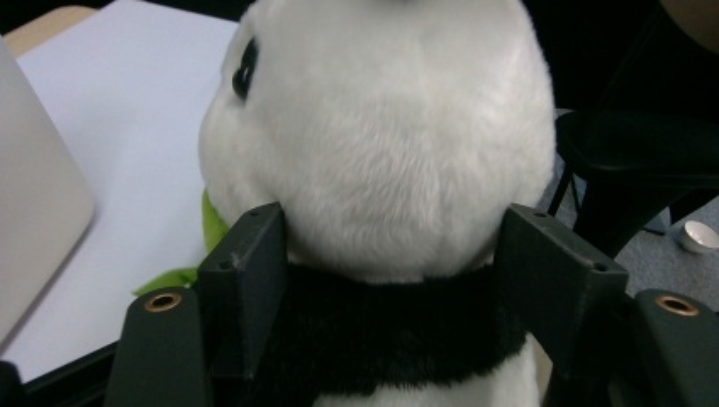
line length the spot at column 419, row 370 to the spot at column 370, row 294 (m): 0.031
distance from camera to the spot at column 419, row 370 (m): 0.088
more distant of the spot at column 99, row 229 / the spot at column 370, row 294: spot at column 99, row 229
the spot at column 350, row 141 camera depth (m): 0.093
